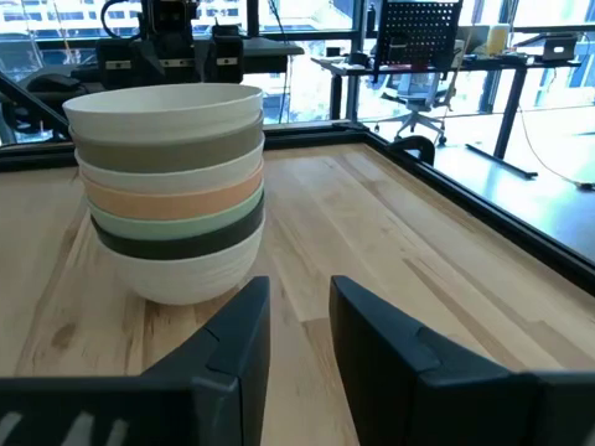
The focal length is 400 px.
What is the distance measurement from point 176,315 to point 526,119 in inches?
195.58

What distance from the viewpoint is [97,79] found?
105.7 centimetres

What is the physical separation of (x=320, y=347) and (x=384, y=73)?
233.1cm

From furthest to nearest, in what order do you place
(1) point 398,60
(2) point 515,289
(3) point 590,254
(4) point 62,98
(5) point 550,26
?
(5) point 550,26 → (1) point 398,60 → (3) point 590,254 → (4) point 62,98 → (2) point 515,289

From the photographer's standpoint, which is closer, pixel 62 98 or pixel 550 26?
pixel 62 98

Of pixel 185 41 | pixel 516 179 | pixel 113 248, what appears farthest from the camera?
pixel 516 179

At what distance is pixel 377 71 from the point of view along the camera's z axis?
2.357 metres

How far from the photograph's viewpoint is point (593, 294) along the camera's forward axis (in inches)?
15.80

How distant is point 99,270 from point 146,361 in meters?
0.150

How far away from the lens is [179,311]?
35.9 centimetres

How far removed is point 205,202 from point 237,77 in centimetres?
33.0

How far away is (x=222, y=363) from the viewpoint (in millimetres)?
61

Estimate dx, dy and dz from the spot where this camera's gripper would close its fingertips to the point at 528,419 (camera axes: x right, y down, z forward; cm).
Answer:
(1.9, 0.0, -7.1)

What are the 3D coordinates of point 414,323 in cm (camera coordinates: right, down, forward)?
(2.2, 1.9, 7.8)

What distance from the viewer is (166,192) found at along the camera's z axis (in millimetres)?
273

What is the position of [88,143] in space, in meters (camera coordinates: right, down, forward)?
(-0.140, -0.054, 0.260)

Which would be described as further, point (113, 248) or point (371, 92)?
point (371, 92)

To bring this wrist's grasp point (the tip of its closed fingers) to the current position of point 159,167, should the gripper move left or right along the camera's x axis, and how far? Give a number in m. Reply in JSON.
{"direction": "left", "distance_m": 0.094}

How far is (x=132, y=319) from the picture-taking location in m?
0.348

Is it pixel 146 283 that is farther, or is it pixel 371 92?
pixel 371 92

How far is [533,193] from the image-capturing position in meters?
2.772

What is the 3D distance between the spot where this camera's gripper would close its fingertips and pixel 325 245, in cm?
36.1

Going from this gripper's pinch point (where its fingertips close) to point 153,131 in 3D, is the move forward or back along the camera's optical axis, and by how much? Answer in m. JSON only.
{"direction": "forward", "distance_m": 0.140}

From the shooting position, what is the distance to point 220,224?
12.06 inches

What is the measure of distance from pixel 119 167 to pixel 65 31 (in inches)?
146.09

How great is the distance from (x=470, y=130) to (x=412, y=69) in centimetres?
165.3

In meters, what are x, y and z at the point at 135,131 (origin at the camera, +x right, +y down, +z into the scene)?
(-0.102, -0.058, 0.248)
